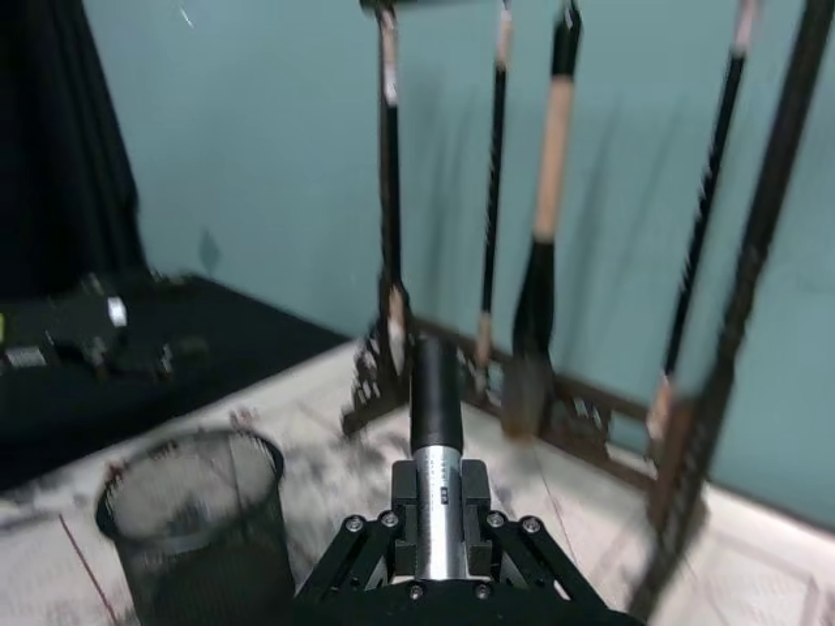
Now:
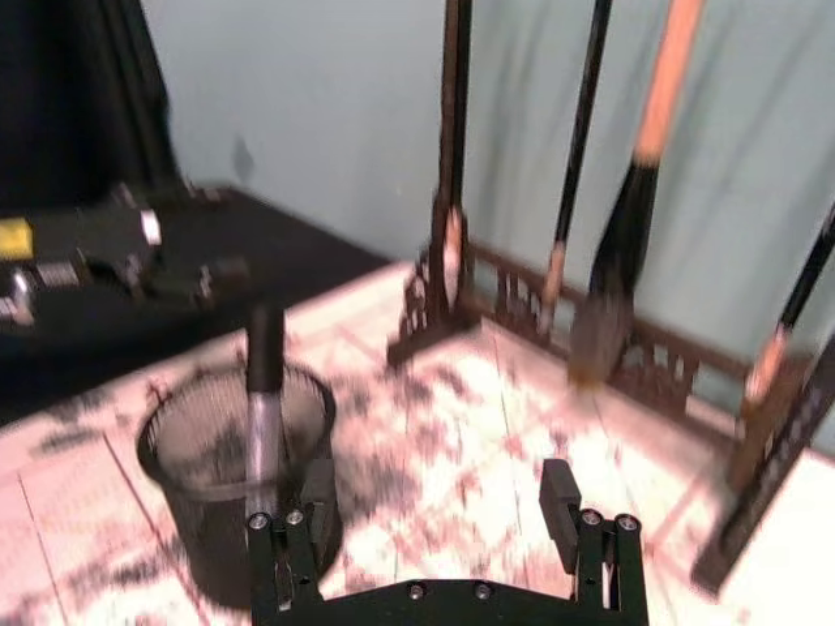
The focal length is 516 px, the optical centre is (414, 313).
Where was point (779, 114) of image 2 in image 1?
[633, 44]
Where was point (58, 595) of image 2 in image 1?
out of view
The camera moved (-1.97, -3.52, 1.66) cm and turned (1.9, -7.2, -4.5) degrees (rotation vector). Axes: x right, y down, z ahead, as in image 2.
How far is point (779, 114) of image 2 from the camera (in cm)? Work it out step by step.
In image 1: (633, 44)
Lens distortion: small
Without the rotation = (633, 44) rotated by (-1.9, 7.2, 4.5) degrees = (731, 70)
Parallax in x = 731 - 779 = -48 px
Pixels from centre = 731 - 414 = 317 px
Depth = (focal length * move right - pixels from centre * move ahead) / parallax = (516 * (-1.97) - 317 * 1.66) / (-48) = (-1016.52 - 526.22) / (-48) = -1542.74 / (-48) = 32.1 cm
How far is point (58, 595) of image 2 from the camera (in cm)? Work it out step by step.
In image 1: out of view, so can't triangulate
Depth: about 29.8 cm
